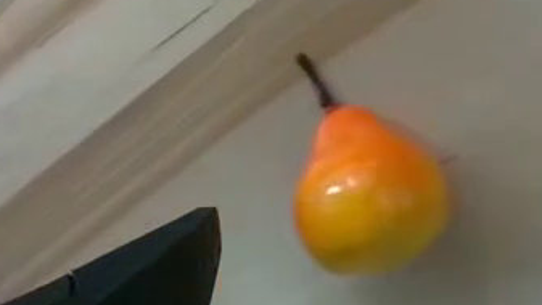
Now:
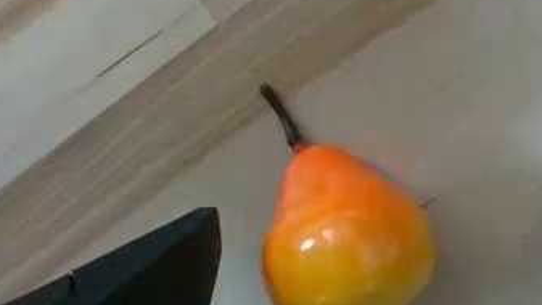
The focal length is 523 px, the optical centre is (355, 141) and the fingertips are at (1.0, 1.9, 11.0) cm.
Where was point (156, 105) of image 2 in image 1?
[207, 71]
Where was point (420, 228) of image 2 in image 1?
[438, 182]
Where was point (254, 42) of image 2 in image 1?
[293, 15]
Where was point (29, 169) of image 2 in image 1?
[96, 130]
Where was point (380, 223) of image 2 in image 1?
[397, 174]
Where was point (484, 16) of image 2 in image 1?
out of view
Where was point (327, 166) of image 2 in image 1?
[353, 125]
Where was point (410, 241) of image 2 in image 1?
[426, 192]
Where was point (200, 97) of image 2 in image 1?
[245, 64]
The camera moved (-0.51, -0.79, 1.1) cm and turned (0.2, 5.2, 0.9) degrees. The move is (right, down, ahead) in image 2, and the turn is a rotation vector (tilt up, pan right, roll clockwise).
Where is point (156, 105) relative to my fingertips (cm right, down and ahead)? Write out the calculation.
Same point in image 1: (207, 71)
Lens distortion: small
With the camera's turn undone = (207, 71) rotated by (-0.2, -5.2, -0.9) degrees = (153, 74)
Shift in y = 74 - 105 = -31 px
Pixels from centre = 74 - 141 = -67 px
Depth = (focal length * move down - pixels from centre * move ahead) / shift = (523 * (-0.79) - (-67) * 1.1) / (-31) = (-413.17 - (-73.7)) / (-31) = -339.47 / (-31) = 11.0 cm
Right of the camera = (x - centre x) * depth / focal length = (156 - 355) * 11.0 / 523 = -4.2 cm
Down from the camera = (y - centre y) * depth / focal length = (105 - 141) * 11.0 / 523 = -0.8 cm
Offset = (right, down, depth) - fingertips = (-4.2, -0.8, 11.0) - (1.0, 1.9, 11.0) = (-5.2, -2.7, 0.0) cm
If I closed now, would that point be between the fingertips? no
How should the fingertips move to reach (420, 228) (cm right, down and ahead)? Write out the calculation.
Same point in image 1: (438, 182)
Lens distortion: small
With the camera's turn undone = (438, 182) rotated by (-0.2, -5.2, -0.9) degrees = (391, 182)
Shift in y = 182 - 228 = -46 px
Pixels from centre = 182 - 141 = 41 px
Depth = (focal length * move down - pixels from centre * move ahead) / shift = (523 * (-0.79) - 41 * 1.1) / (-46) = (-413.17 - 45.1) / (-46) = -458.27 / (-46) = 10.0 cm
Right of the camera = (x - centre x) * depth / focal length = (420 - 355) * 10.0 / 523 = 1.2 cm
Down from the camera = (y - centre y) * depth / focal length = (228 - 141) * 10.0 / 523 = 1.7 cm
Offset = (right, down, depth) - fingertips = (1.2, 1.7, 10.0) - (1.0, 1.9, 11.0) = (0.2, -0.2, -1.0) cm
If I closed now, would that point be between the fingertips? yes
